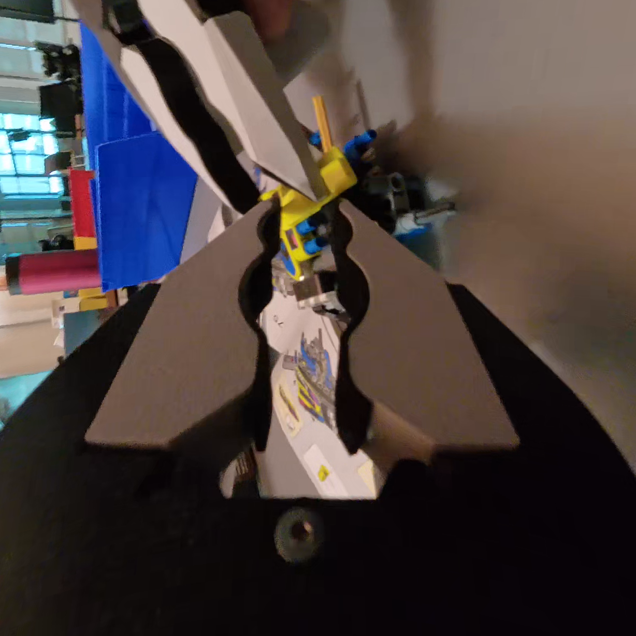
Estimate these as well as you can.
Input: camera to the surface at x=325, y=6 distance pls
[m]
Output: 0.191 metres.
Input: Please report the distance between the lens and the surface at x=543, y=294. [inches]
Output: 5.1 inches.
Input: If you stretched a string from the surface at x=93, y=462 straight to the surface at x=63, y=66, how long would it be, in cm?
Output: 361.7 centimetres.
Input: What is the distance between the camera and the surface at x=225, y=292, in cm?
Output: 9.3 centimetres.
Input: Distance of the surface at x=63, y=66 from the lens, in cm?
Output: 263.3 centimetres.
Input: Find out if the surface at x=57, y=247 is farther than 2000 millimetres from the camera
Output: Yes.
